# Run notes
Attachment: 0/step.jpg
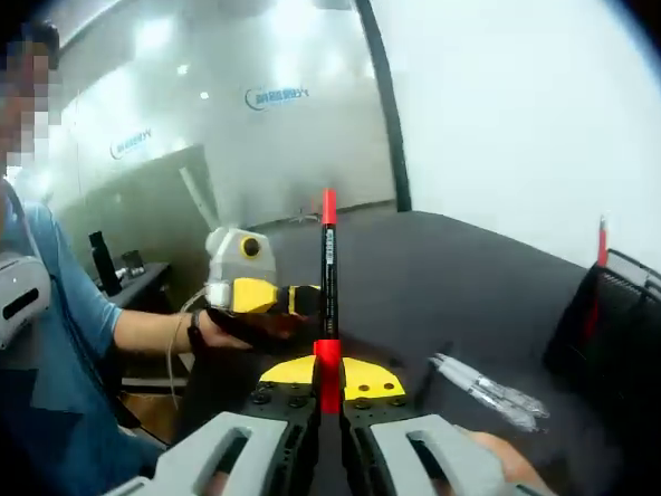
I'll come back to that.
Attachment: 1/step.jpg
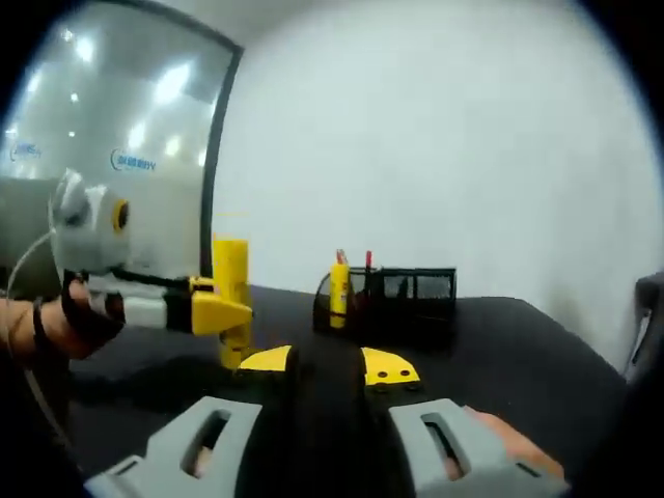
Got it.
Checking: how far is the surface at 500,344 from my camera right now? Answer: roughly 21.5 cm
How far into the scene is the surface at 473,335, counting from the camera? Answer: roughly 26.8 cm
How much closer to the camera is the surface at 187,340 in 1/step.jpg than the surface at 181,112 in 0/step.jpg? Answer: 39.6 cm
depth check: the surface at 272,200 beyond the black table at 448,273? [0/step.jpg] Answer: yep
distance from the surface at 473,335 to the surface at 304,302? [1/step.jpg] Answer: roughly 41.5 cm
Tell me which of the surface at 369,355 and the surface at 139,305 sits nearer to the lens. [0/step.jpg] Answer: the surface at 369,355
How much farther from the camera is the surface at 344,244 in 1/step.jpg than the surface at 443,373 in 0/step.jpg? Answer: 47.2 cm
